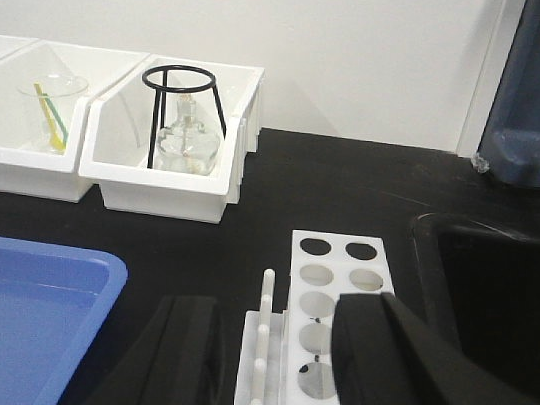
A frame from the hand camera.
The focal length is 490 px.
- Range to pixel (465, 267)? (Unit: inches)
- 20.1 in
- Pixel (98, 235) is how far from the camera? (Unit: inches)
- 20.1 in
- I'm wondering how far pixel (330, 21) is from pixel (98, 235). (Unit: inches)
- 16.2 in
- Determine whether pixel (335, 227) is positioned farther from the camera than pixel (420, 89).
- Nope
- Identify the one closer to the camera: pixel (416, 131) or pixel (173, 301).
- Pixel (173, 301)
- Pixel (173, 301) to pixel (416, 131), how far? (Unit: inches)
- 26.6 in
